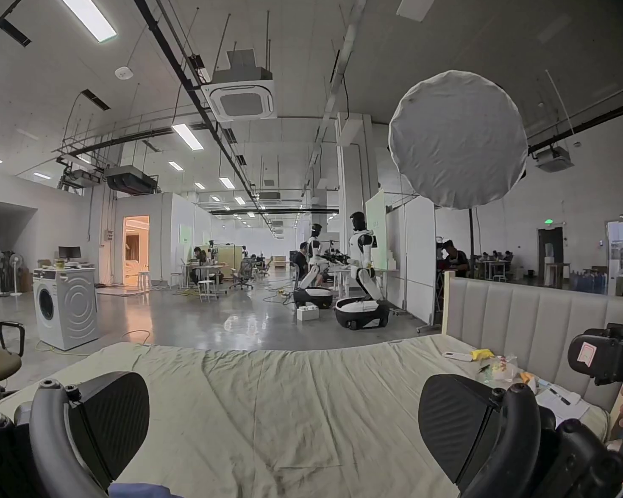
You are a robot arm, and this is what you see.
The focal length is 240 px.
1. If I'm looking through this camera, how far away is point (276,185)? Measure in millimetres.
8935 millimetres or so.
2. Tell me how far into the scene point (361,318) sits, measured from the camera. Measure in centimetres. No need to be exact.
Point (361,318) sits about 299 centimetres away.
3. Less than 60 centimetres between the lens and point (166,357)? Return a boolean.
false
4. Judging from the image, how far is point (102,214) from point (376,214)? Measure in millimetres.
~7989 millimetres
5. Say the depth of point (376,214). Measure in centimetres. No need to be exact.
The depth is 457 centimetres.
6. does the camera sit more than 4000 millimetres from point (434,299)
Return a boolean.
false
